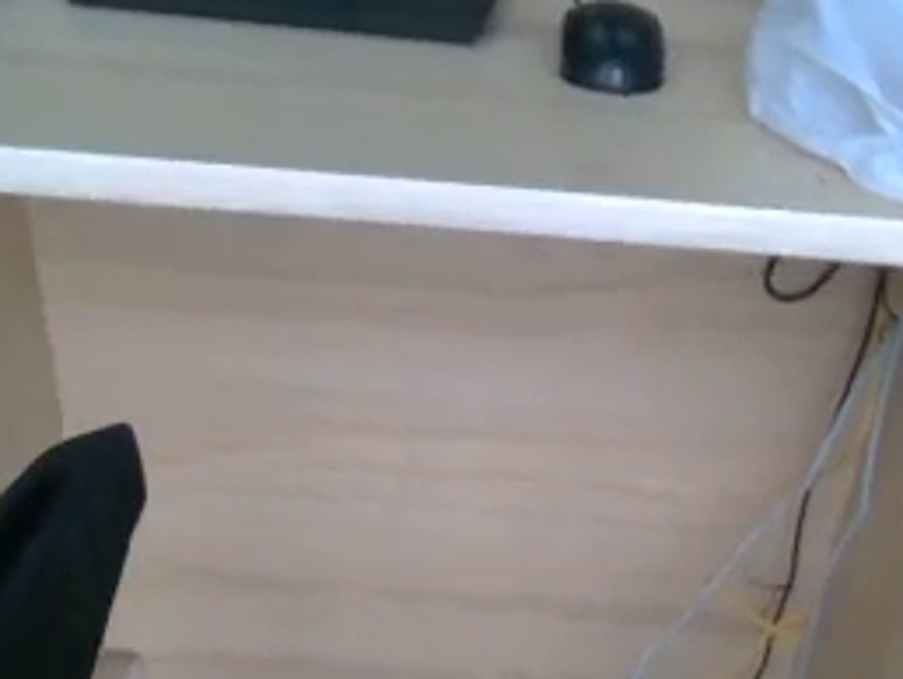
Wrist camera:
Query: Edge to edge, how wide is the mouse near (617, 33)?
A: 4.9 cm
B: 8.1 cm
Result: A
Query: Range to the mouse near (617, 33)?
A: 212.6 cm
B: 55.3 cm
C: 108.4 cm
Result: B
